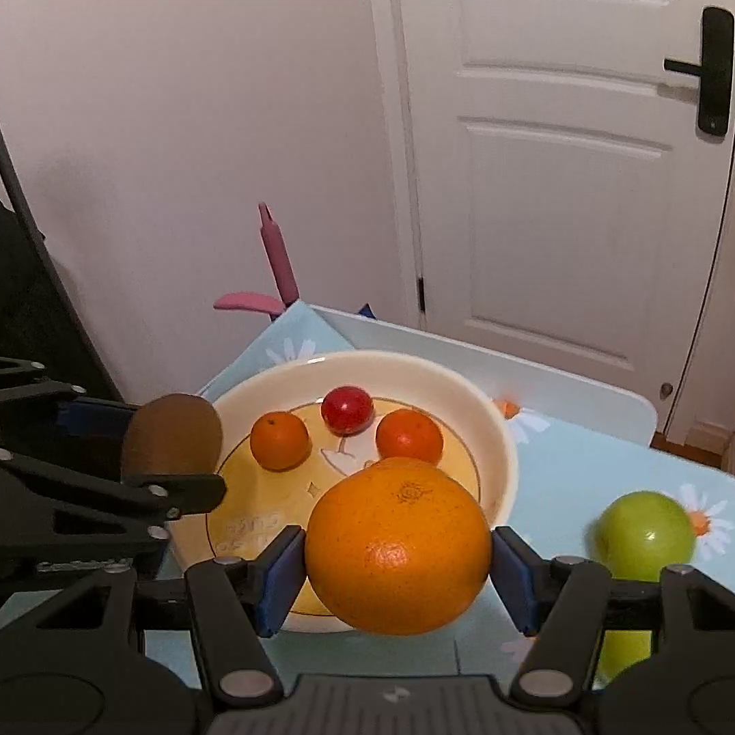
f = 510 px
Query: Swiping on a touchscreen showing this image from the green apple straight over to the big orange at <398, 546>, would the swipe go right or left?
Result: Left.
Query: To carry the green apple over to the red cherry tomato at <347, 409>, should the arm head toward the right side of the frame?
Result: No.
Query: Suppose the gripper picks items starting from the bottom of the frame and working up. Which of the red cherry tomato at <347, 409> or the green apple does it pick second?
Result: The red cherry tomato.
